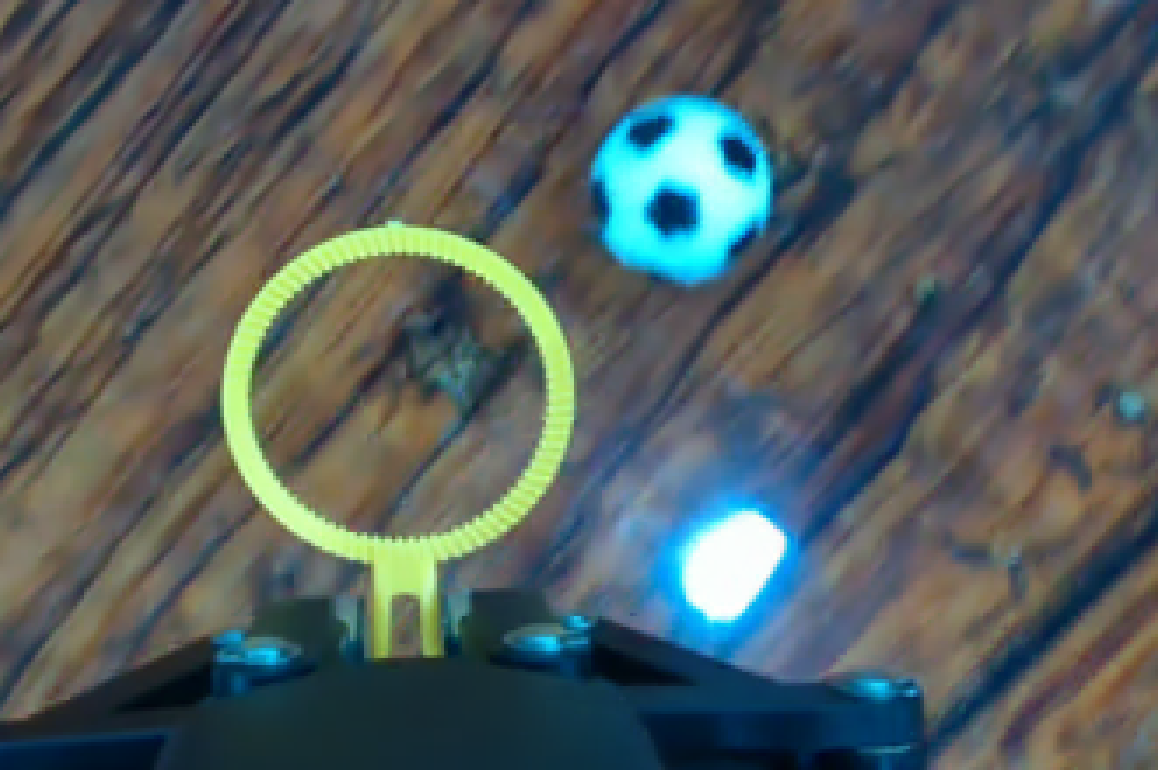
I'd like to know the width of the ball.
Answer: Roughly 36 millimeters.
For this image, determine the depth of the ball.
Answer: Roughly 297 millimeters.
